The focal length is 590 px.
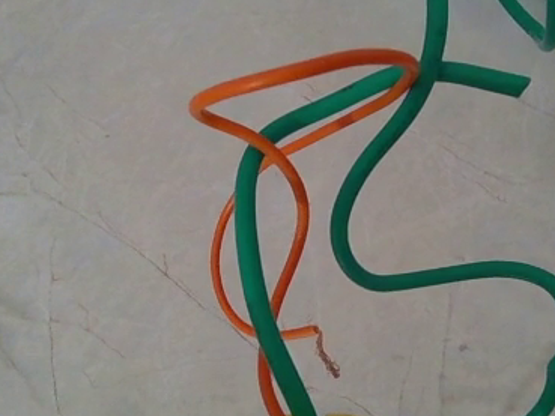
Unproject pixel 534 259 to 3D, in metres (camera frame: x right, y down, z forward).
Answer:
(0.074, 0.015, 0.166)

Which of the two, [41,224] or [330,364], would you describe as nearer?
[330,364]

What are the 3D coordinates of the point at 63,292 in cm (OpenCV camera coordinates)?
(-6.9, 2.8, 19.6)

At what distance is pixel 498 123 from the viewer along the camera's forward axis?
192 mm

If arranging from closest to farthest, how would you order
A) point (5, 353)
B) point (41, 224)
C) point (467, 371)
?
point (467, 371)
point (5, 353)
point (41, 224)

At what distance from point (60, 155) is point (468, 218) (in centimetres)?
15.0

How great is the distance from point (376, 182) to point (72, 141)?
11.8cm

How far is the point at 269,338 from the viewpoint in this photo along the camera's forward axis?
77 millimetres

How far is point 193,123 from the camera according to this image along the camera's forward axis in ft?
0.725

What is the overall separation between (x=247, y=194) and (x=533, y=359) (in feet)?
0.359

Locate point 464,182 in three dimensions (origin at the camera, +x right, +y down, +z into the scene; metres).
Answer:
(0.059, -0.008, 0.184)

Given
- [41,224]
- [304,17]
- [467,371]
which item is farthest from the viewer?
[304,17]

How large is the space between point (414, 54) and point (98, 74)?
12.7cm

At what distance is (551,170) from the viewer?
179 mm

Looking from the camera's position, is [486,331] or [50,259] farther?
[50,259]

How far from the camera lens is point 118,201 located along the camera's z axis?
21.0 cm

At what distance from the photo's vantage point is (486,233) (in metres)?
0.173

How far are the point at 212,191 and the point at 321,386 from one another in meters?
0.077

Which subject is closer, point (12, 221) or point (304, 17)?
point (12, 221)

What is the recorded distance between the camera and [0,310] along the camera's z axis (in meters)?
0.197

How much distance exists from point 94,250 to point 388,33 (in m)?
0.133

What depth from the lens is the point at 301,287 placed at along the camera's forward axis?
0.178 m

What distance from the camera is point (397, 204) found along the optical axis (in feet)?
0.607
